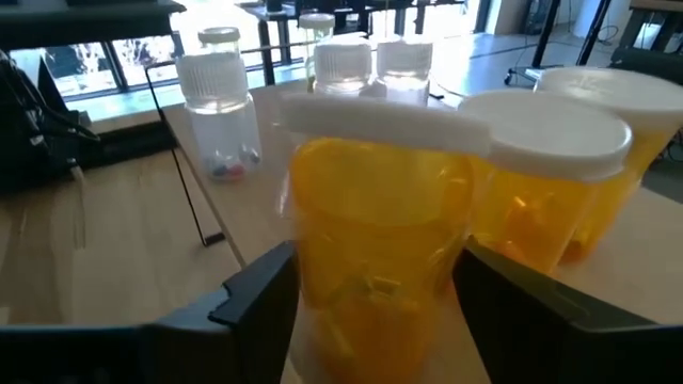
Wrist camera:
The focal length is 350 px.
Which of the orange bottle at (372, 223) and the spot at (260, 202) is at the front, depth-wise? the orange bottle at (372, 223)
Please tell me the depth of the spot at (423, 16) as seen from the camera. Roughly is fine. about 108 inches
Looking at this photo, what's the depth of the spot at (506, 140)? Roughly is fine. about 3 inches
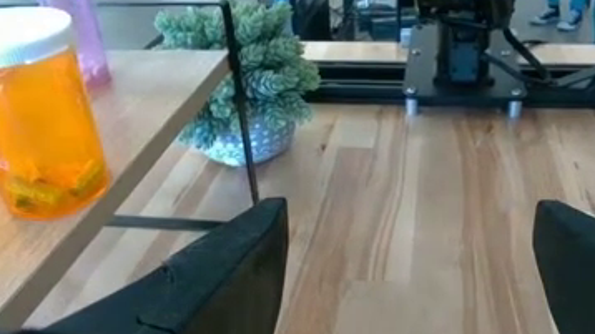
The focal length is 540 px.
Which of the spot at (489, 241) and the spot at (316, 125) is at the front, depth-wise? the spot at (489, 241)
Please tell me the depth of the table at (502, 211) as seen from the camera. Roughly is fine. about 16 inches
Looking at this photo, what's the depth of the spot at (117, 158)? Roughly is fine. about 10 inches
